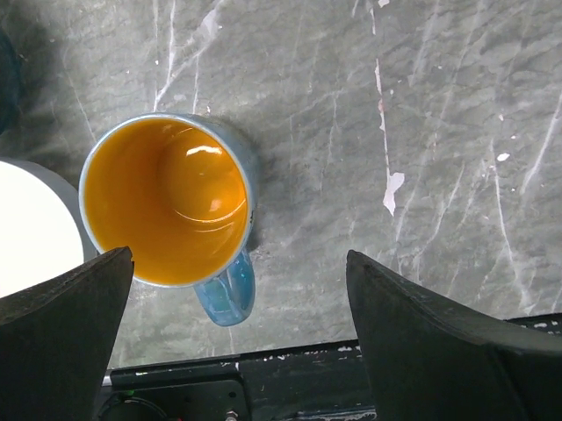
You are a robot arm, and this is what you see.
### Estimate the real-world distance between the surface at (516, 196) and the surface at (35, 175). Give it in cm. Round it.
Approximately 34 centimeters.

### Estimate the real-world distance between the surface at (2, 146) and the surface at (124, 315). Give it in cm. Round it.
Approximately 17 centimeters.

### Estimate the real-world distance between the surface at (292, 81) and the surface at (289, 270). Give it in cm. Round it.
Approximately 15 centimeters.

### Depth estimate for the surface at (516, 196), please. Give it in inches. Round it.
The camera is 12 inches from the surface at (516, 196).

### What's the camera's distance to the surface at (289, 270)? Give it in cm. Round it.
31 centimeters.

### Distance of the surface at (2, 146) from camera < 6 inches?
No.

